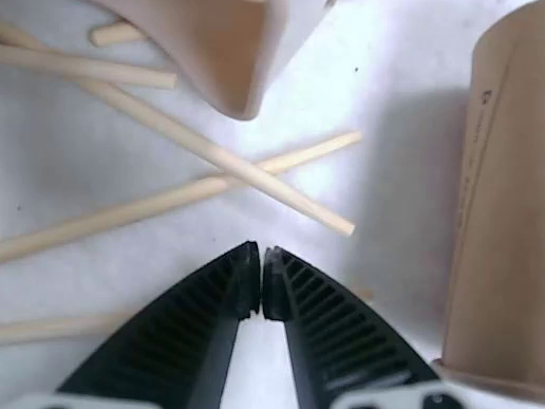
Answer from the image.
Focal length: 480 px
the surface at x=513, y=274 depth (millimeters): 119
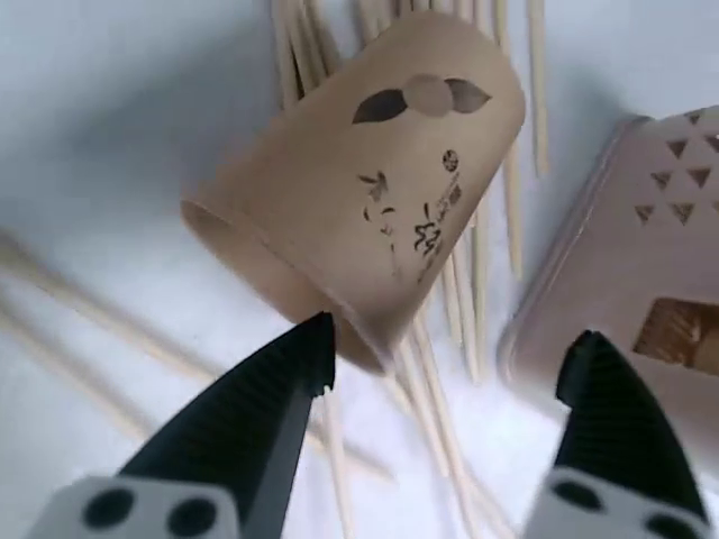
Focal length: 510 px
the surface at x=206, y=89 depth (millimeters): 168
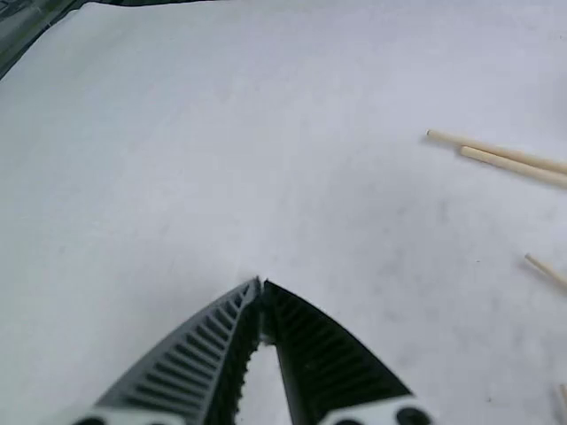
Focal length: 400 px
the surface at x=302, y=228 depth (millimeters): 213
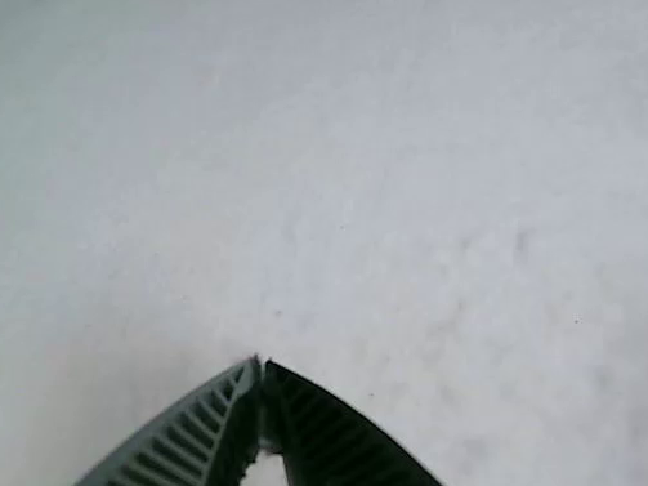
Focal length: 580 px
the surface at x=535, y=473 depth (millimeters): 172
